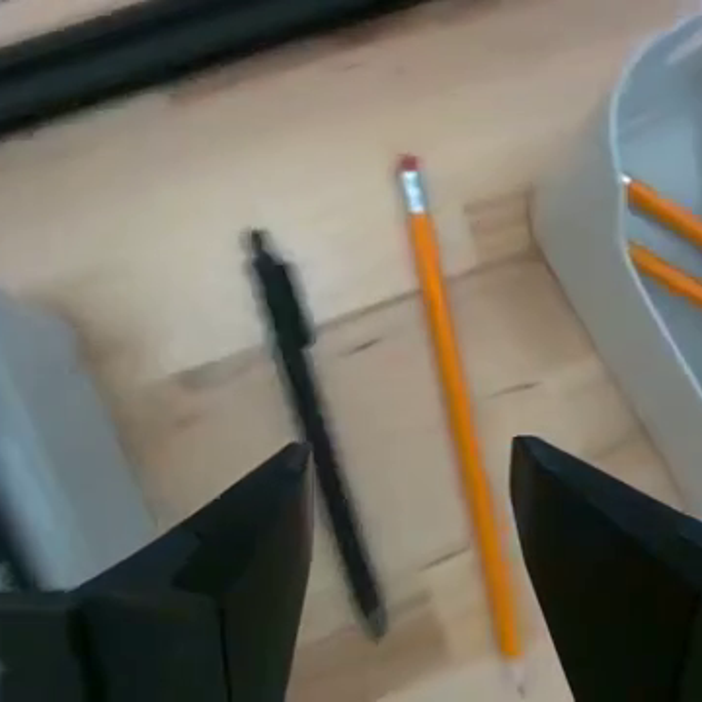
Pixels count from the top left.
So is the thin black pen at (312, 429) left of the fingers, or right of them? Left
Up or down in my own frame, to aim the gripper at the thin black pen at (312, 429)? Down
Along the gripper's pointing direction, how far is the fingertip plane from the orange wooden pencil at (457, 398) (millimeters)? 104 mm
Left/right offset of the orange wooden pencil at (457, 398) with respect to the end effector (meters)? Right 0.026 m
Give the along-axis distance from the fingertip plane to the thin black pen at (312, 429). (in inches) 3.8 in
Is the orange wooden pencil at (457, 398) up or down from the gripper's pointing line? Down
